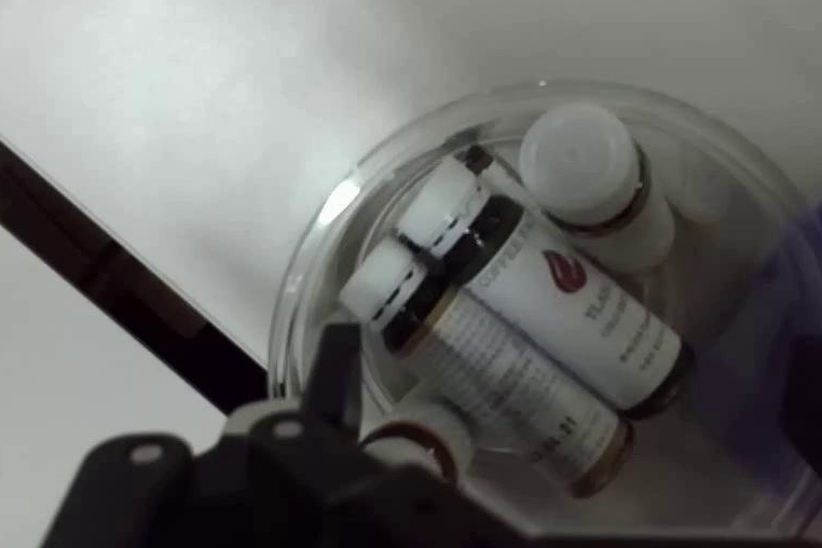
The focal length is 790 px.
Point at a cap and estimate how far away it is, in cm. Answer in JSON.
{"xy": [581, 165], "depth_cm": 14.9}
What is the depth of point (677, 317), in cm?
23.0
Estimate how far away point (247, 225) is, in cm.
23.2
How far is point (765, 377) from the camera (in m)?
0.231
